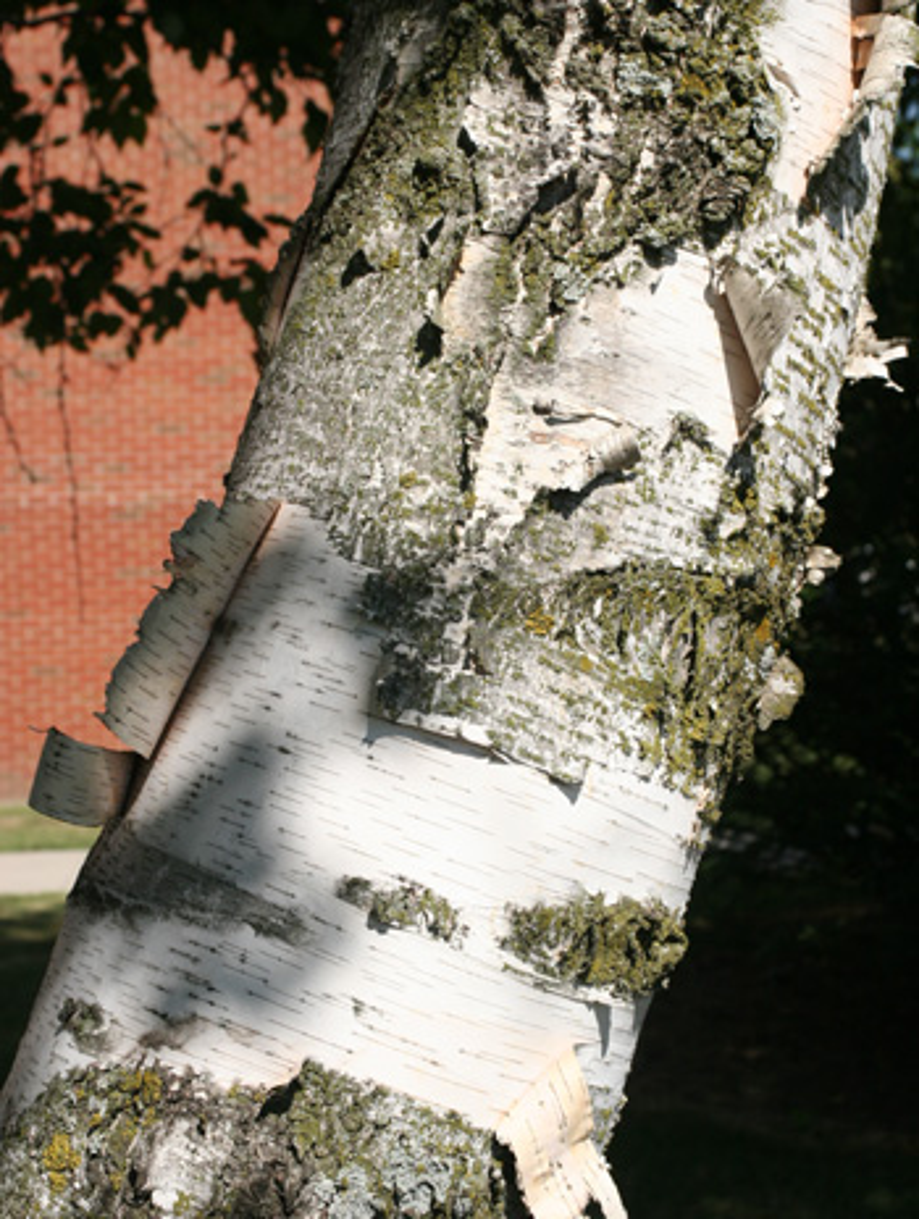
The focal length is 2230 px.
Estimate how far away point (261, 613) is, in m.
1.026
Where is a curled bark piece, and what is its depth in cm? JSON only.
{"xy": [80, 781], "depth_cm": 105.3}
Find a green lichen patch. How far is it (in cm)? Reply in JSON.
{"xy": [599, 941], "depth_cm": 99.9}
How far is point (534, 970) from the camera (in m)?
0.988
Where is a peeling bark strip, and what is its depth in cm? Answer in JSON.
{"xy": [182, 621], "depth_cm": 104.0}
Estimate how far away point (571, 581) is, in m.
0.999
